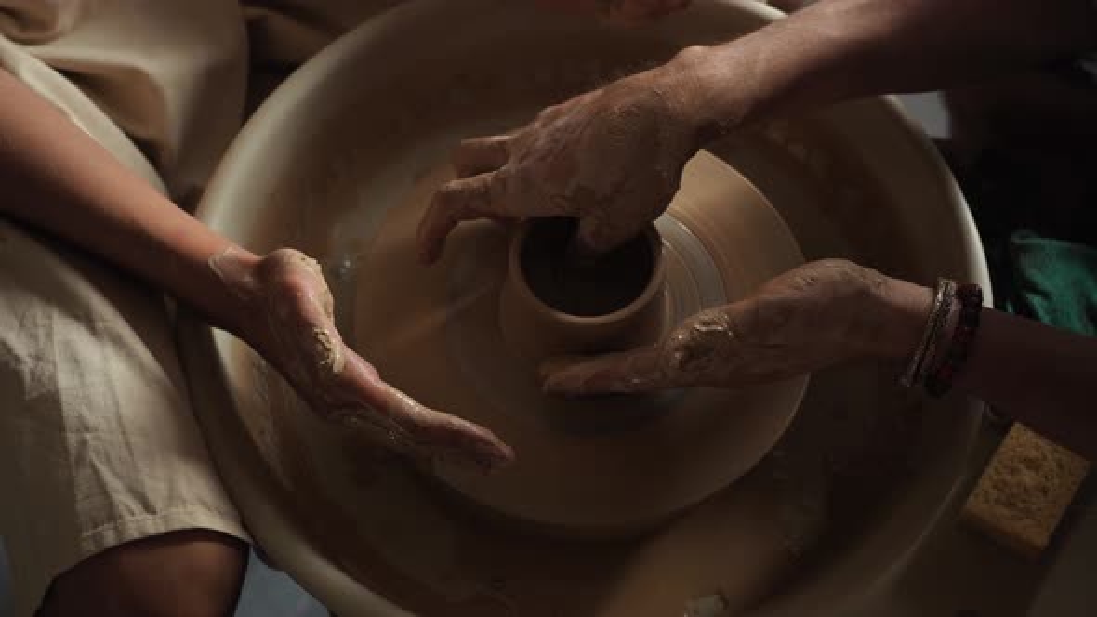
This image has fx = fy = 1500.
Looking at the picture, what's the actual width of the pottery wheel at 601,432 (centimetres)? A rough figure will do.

25 cm

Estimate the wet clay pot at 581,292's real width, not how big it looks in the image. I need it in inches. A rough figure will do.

3 in

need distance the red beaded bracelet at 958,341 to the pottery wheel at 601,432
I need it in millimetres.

195 mm

